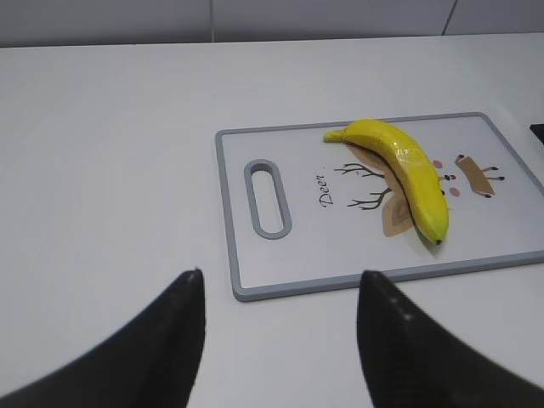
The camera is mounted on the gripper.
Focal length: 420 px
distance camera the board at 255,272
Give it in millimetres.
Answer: 390 mm.
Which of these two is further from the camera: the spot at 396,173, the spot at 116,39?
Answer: The spot at 116,39.
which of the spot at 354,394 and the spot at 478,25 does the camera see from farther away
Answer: The spot at 478,25.
